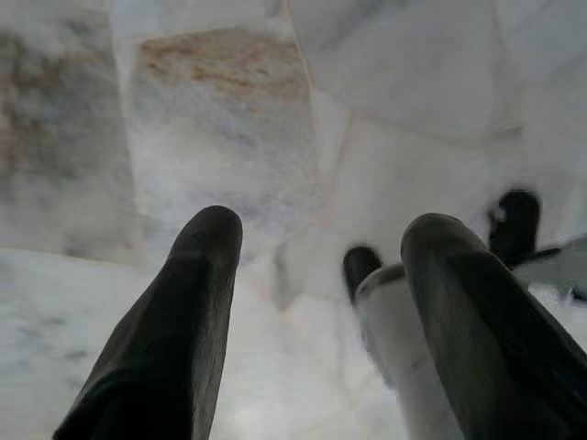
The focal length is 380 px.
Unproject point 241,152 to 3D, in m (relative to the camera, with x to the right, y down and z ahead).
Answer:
(-0.092, -0.112, 0.626)

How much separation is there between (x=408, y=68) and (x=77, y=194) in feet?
1.948

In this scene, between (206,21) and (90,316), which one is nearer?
(206,21)

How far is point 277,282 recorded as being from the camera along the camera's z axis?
0.650m

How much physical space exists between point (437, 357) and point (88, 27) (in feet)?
2.396

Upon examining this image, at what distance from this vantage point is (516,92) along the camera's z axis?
1.985ft

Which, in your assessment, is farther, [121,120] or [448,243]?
[121,120]

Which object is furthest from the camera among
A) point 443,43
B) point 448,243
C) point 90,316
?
point 90,316

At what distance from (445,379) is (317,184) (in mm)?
554

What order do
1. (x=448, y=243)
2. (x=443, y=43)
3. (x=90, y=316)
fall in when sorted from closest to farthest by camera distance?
(x=448, y=243) → (x=443, y=43) → (x=90, y=316)

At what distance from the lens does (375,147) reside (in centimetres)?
61.8

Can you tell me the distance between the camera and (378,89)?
0.609 metres

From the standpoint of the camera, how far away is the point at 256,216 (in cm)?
63.8

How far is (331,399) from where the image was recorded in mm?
677

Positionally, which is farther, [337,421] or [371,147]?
[337,421]

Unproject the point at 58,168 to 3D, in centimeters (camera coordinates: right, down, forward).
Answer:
(-40.5, -8.7, 63.3)

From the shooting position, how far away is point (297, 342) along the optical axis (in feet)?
2.174

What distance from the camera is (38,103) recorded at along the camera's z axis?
62.1cm

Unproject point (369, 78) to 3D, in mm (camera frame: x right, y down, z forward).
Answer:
(118, -229, 607)

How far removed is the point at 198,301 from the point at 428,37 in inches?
25.90

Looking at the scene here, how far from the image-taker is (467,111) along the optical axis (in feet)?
2.001

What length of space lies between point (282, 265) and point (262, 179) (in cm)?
15.1

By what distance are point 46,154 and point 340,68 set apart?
514mm
